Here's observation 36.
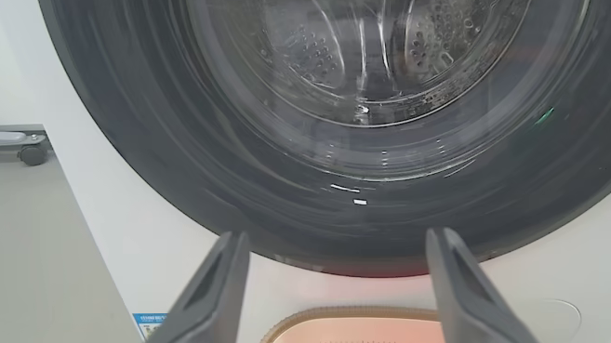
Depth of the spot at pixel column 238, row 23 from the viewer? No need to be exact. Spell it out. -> thirty-eight centimetres
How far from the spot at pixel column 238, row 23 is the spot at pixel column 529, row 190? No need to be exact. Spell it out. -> twenty-eight centimetres
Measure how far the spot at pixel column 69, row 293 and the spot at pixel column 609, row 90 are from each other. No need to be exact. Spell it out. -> eighty centimetres
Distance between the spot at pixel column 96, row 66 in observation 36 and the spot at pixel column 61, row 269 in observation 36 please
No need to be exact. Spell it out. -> sixty-one centimetres
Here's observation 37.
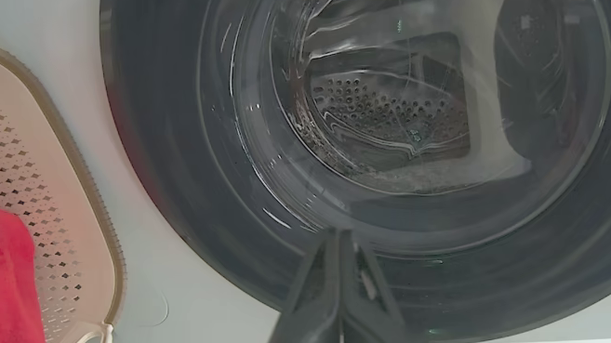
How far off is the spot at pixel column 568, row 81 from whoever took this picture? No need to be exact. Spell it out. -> thirty-three centimetres
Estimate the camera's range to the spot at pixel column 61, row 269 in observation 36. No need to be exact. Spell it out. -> eighty-two centimetres
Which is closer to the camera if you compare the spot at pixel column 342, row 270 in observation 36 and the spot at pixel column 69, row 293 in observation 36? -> the spot at pixel column 342, row 270 in observation 36
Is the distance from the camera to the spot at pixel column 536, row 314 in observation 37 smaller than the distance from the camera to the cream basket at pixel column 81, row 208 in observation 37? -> yes
